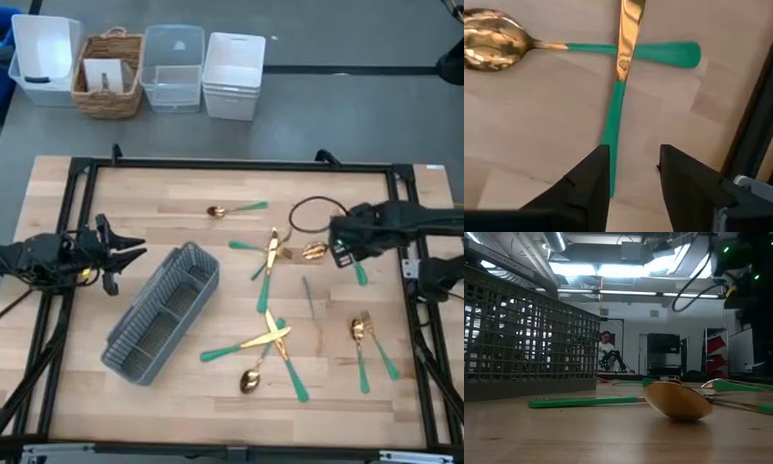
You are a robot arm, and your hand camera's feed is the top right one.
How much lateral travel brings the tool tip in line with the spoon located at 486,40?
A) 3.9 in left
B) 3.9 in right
A) 3.9 in left
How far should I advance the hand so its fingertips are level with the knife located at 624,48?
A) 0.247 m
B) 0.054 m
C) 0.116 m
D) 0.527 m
C) 0.116 m
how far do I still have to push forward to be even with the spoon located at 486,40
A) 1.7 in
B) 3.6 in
B) 3.6 in
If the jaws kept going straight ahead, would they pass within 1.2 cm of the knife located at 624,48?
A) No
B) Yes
A) No
